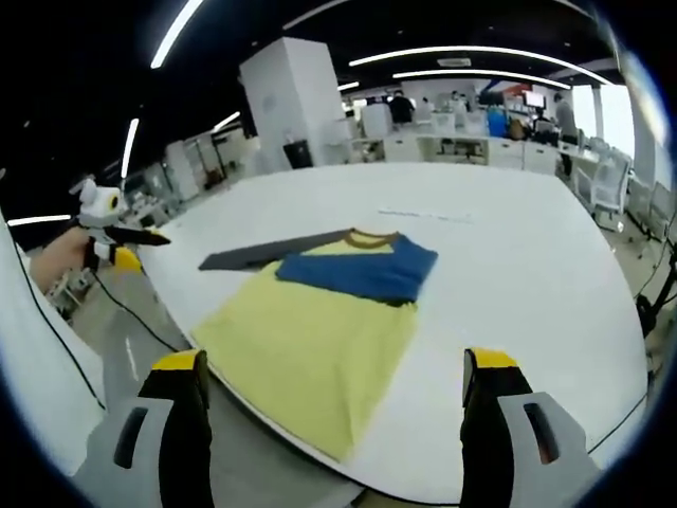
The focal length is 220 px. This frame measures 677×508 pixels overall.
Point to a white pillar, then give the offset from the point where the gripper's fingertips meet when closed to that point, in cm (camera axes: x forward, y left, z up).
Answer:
(302, 102), offset (232.9, 44.0, 207.5)

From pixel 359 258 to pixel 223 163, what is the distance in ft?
21.84

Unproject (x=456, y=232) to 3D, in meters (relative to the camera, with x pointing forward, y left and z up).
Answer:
(0.465, -0.283, 0.052)

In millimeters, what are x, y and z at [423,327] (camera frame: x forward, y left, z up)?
(292, -128, -104)

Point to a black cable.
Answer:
(126, 308)

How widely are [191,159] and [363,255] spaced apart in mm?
6681

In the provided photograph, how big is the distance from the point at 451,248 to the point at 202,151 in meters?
6.89

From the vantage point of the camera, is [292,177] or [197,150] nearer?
[292,177]

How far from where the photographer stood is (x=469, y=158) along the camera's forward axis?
335.8 cm

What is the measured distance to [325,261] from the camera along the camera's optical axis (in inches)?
18.99

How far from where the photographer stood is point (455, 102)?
161.25 inches

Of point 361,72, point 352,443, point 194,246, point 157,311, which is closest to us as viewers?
point 352,443

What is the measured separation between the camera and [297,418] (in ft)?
0.71

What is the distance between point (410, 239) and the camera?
483 millimetres

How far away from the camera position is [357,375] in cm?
25.5

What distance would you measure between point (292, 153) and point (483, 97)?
208.55 inches

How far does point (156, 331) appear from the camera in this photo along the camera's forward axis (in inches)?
15.56

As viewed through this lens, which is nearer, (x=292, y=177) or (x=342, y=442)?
(x=342, y=442)

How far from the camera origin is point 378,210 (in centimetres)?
64.7
